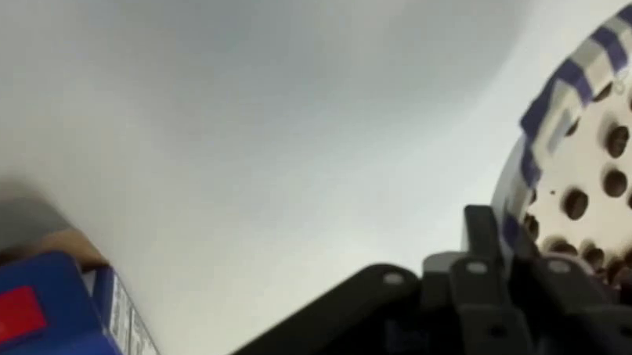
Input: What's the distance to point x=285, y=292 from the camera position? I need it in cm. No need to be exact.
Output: approx. 24 centimeters
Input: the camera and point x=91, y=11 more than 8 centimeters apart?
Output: yep
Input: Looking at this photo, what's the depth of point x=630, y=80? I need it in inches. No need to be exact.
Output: approx. 7 inches
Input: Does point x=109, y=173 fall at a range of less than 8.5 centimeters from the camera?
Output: nope
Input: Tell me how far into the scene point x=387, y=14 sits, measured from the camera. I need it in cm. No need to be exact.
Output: approx. 20 centimeters
